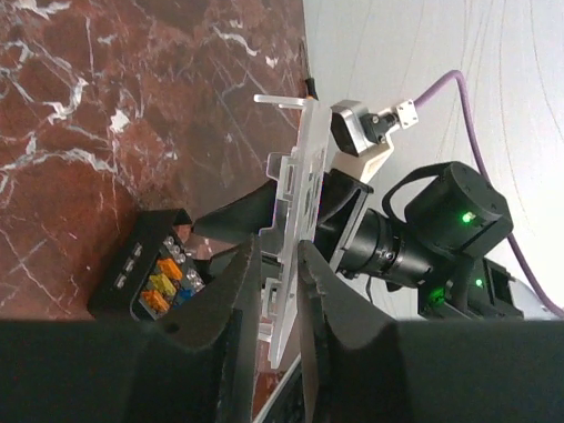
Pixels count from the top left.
[INFO] camera range to point column 489, row 294: 38.3 cm
[INFO] point column 38, row 301–point column 249, row 162 distance: 30.3 cm
[INFO] point column 249, row 162 camera range: 50.4 cm
